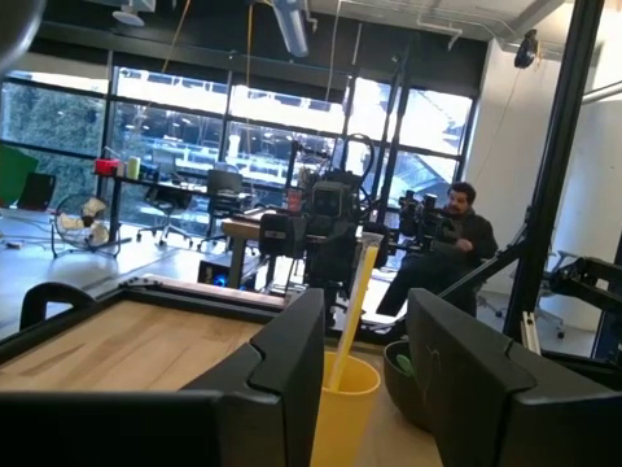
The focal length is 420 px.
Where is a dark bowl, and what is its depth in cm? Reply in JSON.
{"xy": [401, 383], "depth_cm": 49.4}
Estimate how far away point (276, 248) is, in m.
0.628
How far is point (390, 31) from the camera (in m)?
4.515
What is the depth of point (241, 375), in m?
0.063
